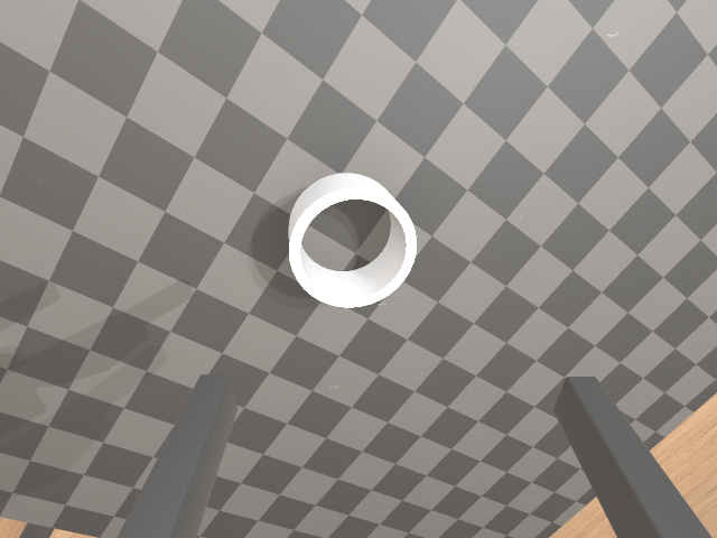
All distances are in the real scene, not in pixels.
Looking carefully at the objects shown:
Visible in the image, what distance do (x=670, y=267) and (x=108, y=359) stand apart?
0.53 m

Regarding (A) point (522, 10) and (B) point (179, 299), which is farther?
(B) point (179, 299)

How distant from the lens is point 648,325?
42.7 cm

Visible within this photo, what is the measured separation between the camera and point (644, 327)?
1.404 feet

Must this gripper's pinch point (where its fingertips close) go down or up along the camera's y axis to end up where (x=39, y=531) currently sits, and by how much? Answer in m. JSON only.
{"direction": "down", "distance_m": 0.707}

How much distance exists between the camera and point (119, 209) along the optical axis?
0.29 meters

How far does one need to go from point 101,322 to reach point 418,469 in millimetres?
365

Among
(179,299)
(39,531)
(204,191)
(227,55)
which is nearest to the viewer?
(227,55)

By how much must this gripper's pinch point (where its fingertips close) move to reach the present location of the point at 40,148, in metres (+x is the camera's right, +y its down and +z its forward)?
(-0.222, -0.113, 0.163)

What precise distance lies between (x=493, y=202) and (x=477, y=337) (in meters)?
0.14

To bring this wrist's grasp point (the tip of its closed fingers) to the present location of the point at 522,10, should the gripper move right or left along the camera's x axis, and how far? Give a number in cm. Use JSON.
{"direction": "right", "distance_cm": 10.4}

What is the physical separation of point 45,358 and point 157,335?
0.298 feet

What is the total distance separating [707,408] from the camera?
1793mm

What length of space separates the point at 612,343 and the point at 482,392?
0.491 ft

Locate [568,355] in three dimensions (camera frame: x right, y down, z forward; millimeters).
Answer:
(225, 93, 427)

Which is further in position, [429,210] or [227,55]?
[429,210]

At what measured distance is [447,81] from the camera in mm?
290

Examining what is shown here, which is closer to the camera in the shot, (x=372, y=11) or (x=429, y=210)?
(x=372, y=11)

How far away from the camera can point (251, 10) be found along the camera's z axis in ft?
0.83

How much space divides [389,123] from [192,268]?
190mm

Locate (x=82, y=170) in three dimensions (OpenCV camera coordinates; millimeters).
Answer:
(-191, -68, 276)

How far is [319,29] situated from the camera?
26.4cm

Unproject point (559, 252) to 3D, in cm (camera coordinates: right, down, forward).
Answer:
(18.6, -1.5, 36.9)

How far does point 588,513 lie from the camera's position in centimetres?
200.2

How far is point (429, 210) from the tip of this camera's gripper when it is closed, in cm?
24.6

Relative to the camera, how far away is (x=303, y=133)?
0.29m

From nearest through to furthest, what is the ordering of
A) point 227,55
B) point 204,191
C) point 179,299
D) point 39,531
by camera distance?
point 227,55, point 204,191, point 179,299, point 39,531
